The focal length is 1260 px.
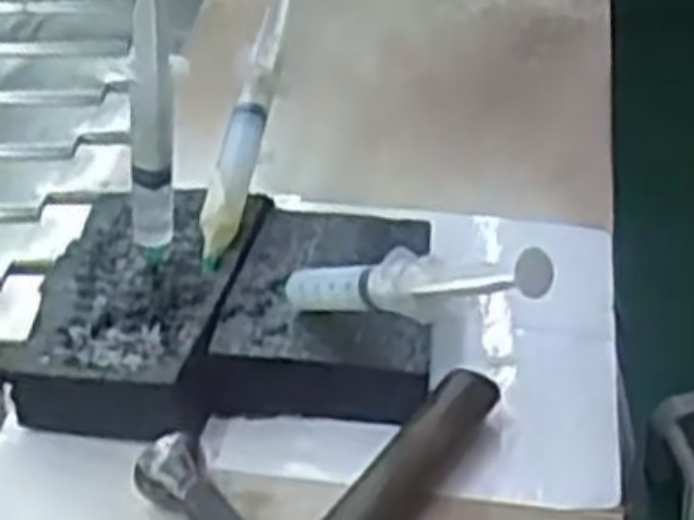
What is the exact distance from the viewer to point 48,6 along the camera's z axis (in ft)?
3.129

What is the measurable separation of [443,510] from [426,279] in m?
0.091

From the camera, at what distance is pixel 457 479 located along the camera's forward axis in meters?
0.476

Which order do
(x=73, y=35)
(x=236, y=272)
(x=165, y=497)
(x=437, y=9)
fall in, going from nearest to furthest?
1. (x=165, y=497)
2. (x=236, y=272)
3. (x=437, y=9)
4. (x=73, y=35)

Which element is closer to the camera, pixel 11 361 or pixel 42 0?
pixel 11 361

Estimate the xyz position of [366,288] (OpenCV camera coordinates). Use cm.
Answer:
(0.7, 1.1, 45.6)

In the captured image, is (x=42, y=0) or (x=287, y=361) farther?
(x=42, y=0)

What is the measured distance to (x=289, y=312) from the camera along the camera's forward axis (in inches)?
20.05

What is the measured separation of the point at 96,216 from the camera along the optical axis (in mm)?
575

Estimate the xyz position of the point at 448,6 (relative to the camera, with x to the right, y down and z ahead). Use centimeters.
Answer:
(6.2, -15.6, 77.5)

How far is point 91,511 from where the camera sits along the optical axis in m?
0.483

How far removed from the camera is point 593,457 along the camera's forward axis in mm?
489

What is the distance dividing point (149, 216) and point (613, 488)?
219mm

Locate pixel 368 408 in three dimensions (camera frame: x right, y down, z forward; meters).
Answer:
(0.009, 0.060, 0.503)

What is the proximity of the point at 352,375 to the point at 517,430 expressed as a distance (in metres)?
0.070

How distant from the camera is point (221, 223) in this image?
540 mm

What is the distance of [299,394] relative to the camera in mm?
503

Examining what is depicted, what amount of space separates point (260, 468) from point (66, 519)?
76 millimetres

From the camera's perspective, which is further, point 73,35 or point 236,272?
point 73,35

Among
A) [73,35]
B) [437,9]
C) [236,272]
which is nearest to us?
[236,272]

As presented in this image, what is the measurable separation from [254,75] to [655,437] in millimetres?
917

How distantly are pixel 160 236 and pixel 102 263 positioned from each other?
0.136ft

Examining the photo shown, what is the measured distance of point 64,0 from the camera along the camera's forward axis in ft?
3.157
